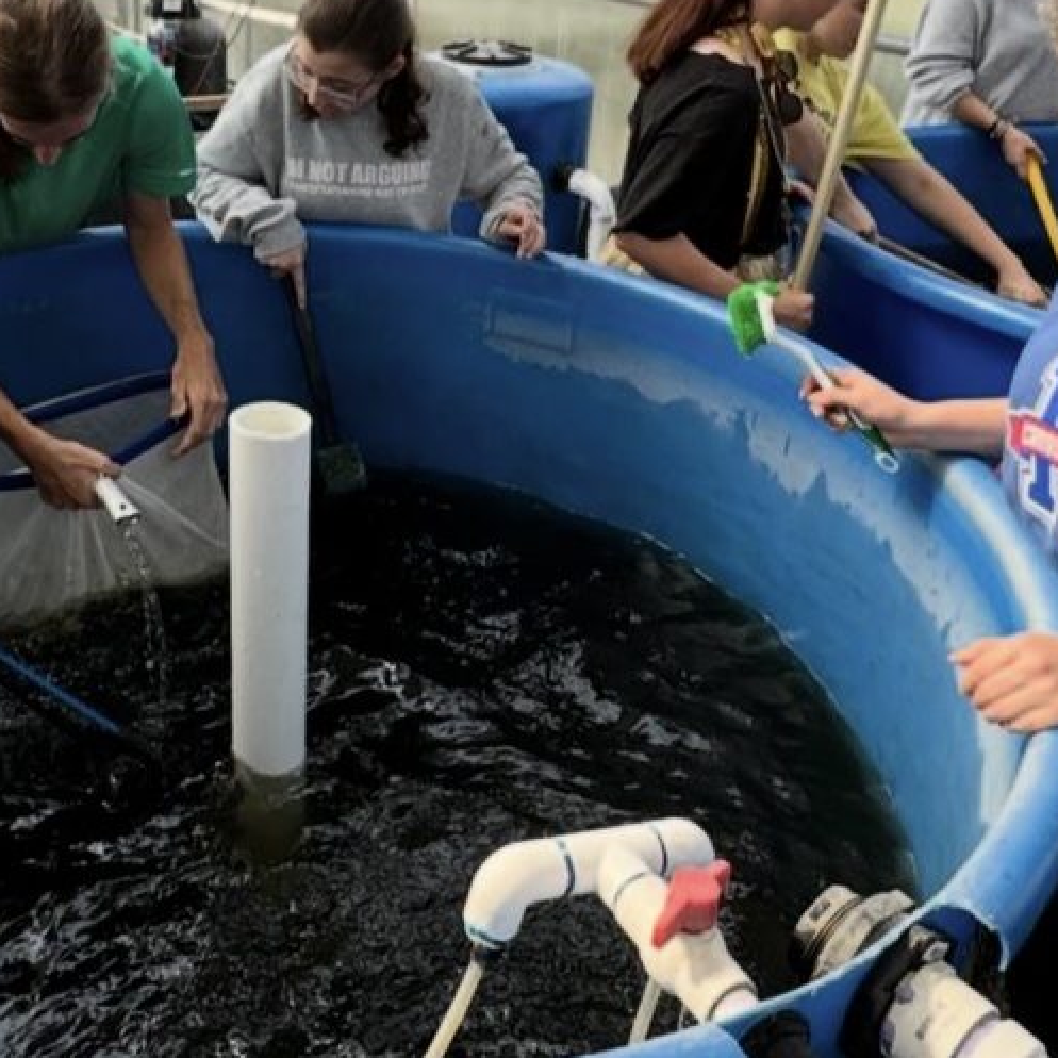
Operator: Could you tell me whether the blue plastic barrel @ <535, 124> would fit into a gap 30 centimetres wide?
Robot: no
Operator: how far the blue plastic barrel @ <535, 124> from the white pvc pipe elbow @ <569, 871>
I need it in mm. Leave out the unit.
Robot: 2368
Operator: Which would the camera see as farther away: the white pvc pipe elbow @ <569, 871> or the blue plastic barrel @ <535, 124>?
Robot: blue plastic barrel
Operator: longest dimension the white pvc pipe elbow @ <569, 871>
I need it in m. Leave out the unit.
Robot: 0.18
